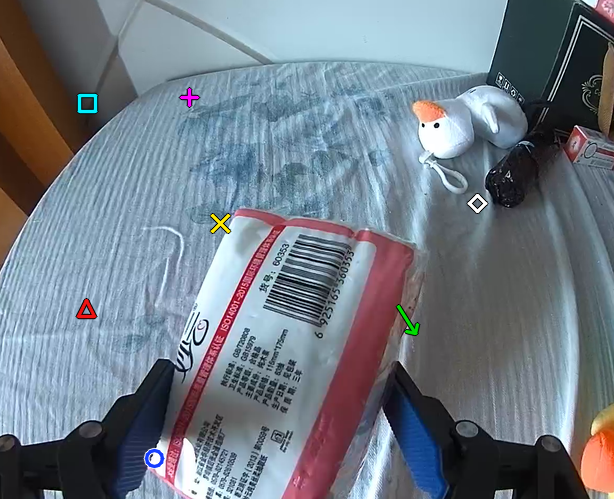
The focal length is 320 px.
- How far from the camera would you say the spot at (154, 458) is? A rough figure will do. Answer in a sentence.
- From the lens, the spot at (154, 458) is about 0.08 m away.
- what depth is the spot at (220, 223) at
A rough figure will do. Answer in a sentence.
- The camera sees the spot at (220, 223) at a depth of 0.23 m.
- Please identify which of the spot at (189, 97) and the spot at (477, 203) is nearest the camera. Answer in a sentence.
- Between the spot at (189, 97) and the spot at (477, 203), the one that comes first in depth is the spot at (477, 203).
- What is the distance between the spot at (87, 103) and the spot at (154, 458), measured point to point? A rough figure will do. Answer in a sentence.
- distance from the spot at (87, 103) to the spot at (154, 458) is roughly 0.50 m
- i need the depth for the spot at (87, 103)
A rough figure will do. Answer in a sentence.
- The camera's distance to the spot at (87, 103) comes out to 0.37 m.
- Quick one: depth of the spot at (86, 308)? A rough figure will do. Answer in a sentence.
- Along the camera's viewing axis, the spot at (86, 308) is 0.20 m out.
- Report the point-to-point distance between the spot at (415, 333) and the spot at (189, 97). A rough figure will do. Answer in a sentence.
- The Euclidean distance from the spot at (415, 333) to the spot at (189, 97) measures 0.34 m.
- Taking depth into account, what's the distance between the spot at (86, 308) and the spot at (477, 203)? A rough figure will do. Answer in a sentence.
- The distance separating the spot at (86, 308) and the spot at (477, 203) is roughly 0.32 m.
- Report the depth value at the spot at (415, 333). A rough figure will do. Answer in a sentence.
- The distance between the lens and the spot at (415, 333) is 0.19 m.
